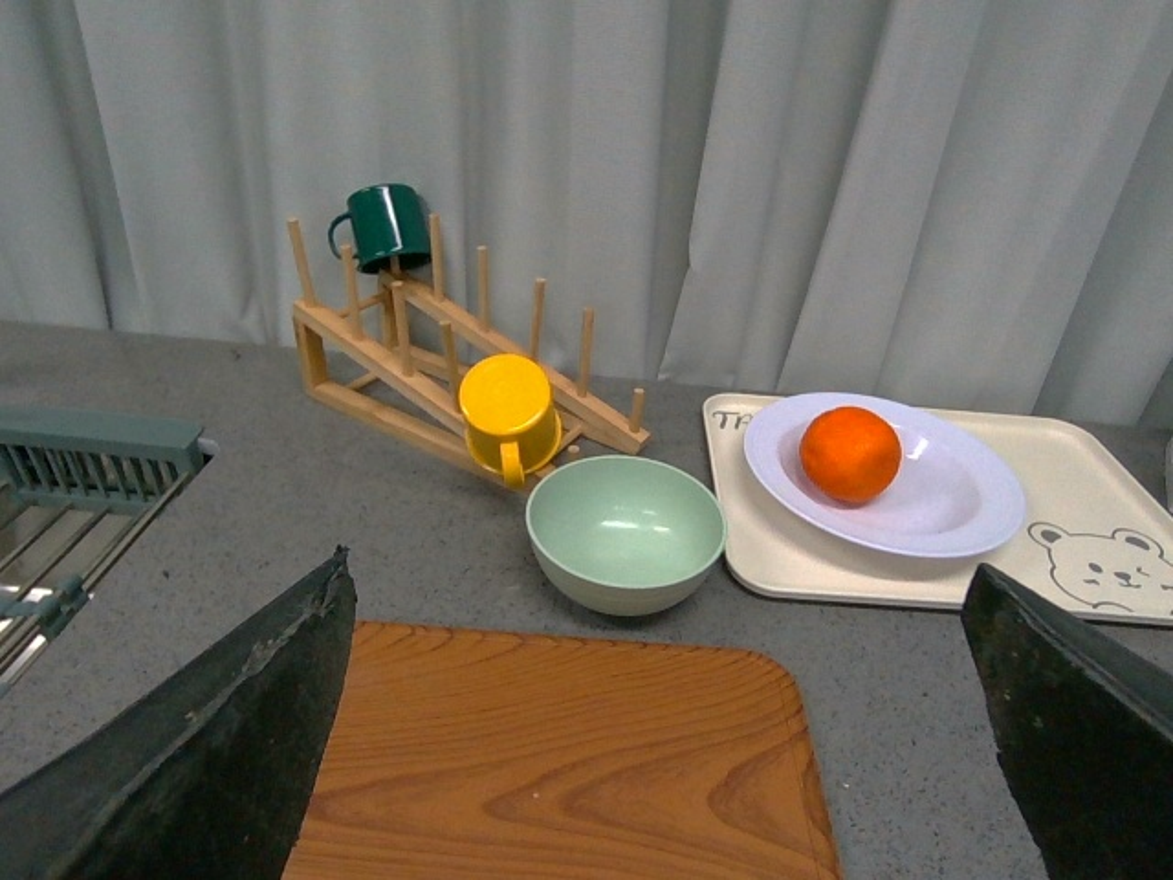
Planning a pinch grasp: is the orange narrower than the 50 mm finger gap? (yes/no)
No
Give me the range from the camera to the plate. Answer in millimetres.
619
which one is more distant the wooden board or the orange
orange
